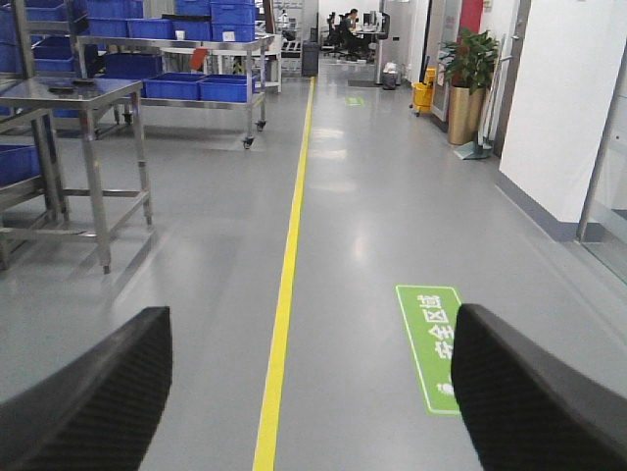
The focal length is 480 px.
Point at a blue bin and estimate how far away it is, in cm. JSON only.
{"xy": [151, 28], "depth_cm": 404.1}
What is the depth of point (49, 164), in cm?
260.2
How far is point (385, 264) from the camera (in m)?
2.384
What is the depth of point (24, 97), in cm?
193.2
